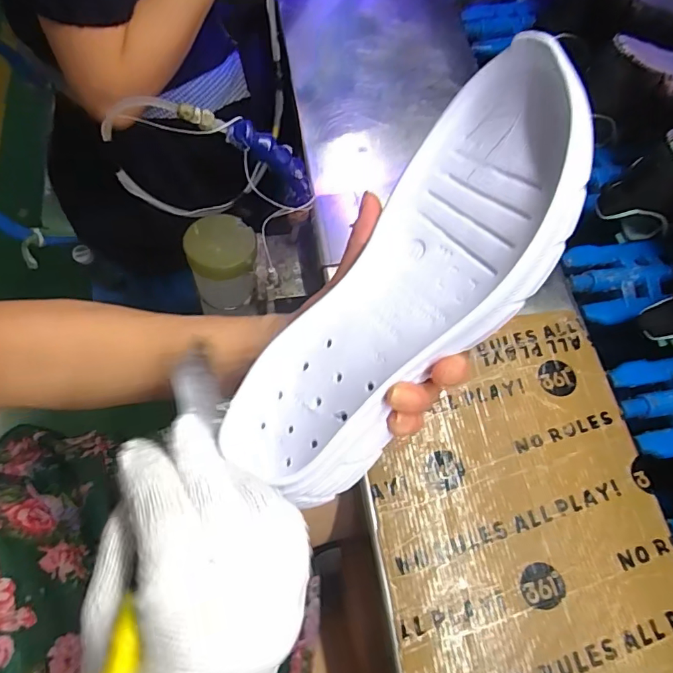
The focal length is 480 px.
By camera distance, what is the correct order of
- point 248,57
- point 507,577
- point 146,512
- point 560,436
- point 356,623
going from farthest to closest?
point 248,57
point 356,623
point 560,436
point 507,577
point 146,512

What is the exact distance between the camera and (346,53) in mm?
614

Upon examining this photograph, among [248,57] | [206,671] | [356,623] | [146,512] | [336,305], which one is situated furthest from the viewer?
[248,57]

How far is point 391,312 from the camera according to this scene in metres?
0.270

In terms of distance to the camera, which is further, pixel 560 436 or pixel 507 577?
pixel 560 436

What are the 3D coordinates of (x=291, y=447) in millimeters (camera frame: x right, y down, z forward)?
(-26, 63, 272)

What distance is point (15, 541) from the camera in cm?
34.4

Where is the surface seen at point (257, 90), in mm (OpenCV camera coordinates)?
(-146, -453, 880)

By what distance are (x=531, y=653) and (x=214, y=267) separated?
421 mm

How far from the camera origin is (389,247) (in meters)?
0.281

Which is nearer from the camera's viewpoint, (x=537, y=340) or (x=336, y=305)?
(x=336, y=305)

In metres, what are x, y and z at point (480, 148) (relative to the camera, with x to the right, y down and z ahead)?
(0.078, -0.102, 0.259)

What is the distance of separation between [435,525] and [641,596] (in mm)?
160

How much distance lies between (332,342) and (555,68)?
0.578 feet

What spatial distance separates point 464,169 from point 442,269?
5.8cm

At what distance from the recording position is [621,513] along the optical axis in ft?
1.255

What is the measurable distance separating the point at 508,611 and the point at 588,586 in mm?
66

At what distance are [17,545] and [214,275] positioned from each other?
0.277m

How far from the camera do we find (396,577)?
0.363 meters

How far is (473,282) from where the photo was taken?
249 mm

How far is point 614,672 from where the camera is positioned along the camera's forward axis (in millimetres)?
340

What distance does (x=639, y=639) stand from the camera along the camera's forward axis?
1.145 ft

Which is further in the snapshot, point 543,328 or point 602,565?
point 543,328
